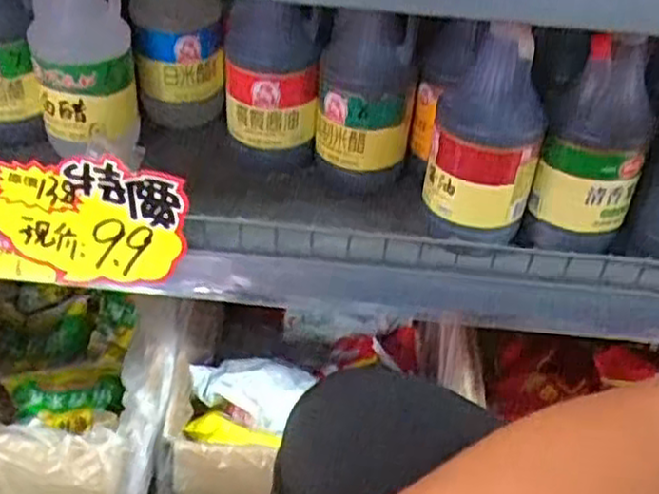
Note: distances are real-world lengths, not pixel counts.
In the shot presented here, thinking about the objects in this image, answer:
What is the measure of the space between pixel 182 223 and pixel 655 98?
435 mm

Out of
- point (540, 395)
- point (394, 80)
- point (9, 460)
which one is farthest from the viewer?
point (540, 395)

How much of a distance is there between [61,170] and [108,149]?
0.042 m

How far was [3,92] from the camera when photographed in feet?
2.144

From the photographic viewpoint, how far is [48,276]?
61.7 cm

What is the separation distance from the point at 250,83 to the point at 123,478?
33.9 centimetres

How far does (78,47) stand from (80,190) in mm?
143

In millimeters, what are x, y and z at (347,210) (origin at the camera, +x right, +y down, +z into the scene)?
(17, -34, 688)

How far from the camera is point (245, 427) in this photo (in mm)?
664

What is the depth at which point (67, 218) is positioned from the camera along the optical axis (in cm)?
59.0

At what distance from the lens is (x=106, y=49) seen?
0.633 m

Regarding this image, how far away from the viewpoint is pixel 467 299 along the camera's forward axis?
2.017 ft

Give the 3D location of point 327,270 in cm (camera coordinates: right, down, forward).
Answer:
(-0.2, 1.9, 61.1)

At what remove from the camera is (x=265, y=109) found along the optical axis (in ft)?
2.081

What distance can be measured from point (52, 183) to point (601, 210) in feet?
1.443

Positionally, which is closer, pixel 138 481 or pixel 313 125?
pixel 138 481

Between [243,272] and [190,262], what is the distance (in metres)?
0.045

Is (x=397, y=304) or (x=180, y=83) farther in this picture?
(x=180, y=83)

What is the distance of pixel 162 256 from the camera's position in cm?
60.0

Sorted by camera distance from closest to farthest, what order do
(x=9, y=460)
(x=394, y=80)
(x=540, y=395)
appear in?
(x=9, y=460) < (x=394, y=80) < (x=540, y=395)

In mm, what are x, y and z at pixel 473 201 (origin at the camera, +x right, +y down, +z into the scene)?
(116, -36, 596)

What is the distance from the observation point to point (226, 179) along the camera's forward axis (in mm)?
709

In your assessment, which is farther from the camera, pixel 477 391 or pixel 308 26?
pixel 477 391
